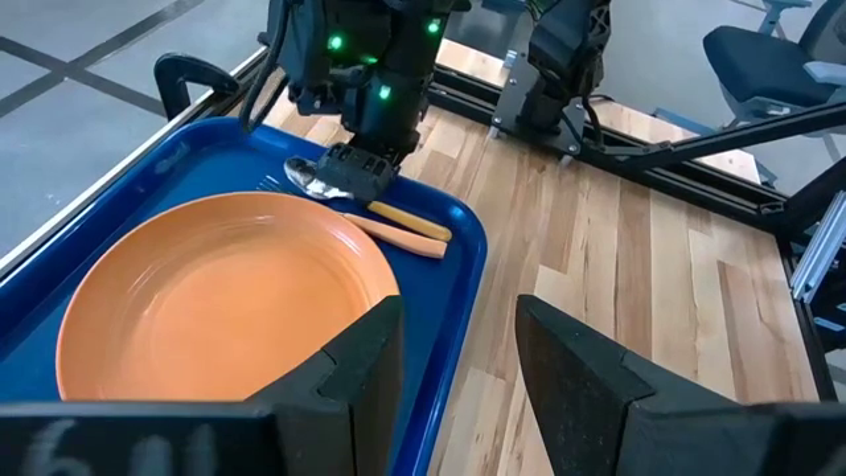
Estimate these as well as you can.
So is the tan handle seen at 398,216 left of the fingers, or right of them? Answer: left
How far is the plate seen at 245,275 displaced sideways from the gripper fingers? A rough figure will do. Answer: 0.18 metres left
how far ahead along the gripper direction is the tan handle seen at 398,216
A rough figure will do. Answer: roughly 0.35 metres
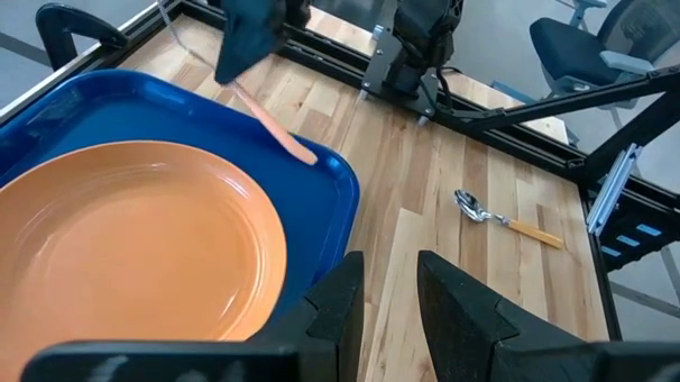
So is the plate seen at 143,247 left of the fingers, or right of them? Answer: left
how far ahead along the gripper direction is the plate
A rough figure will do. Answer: roughly 0.21 metres
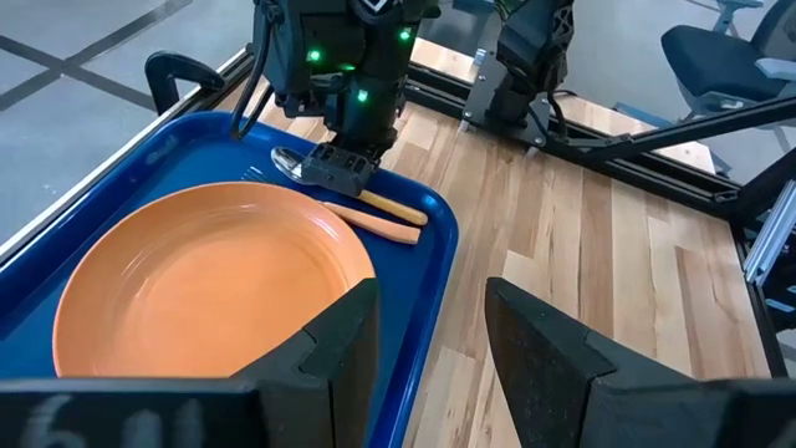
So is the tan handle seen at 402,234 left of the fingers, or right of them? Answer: left
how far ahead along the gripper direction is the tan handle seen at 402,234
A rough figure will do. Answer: roughly 0.32 metres
